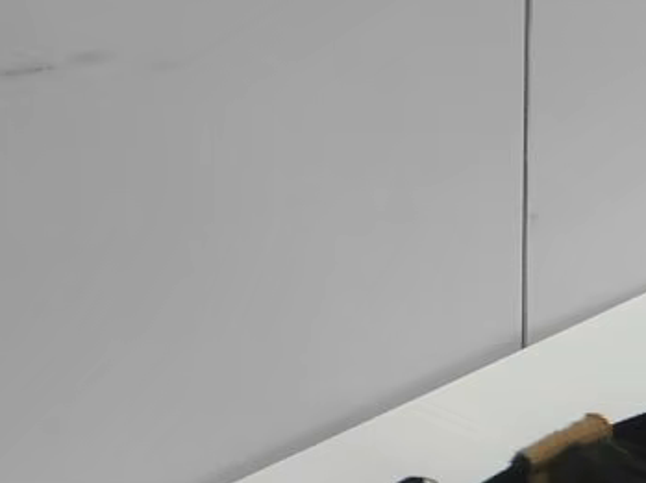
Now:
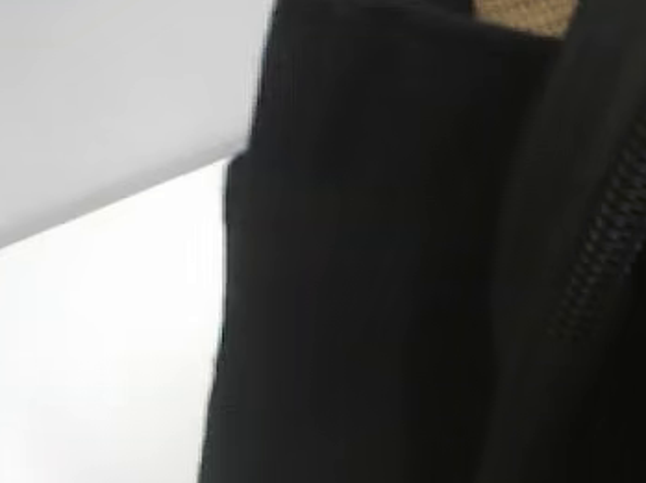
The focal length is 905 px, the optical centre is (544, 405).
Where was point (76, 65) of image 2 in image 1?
[330, 330]
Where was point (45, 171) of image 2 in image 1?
[299, 406]
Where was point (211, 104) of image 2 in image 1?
[420, 349]
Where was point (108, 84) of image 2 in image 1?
[350, 341]
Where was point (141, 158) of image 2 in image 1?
[366, 392]
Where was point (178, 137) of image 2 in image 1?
[394, 375]
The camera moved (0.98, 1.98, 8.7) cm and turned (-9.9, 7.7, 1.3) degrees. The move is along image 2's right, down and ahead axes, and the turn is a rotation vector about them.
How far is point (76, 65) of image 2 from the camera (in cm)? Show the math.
In image 1: (330, 330)
Lens distortion: too large to triangulate
Depth ≈ 38.9 cm
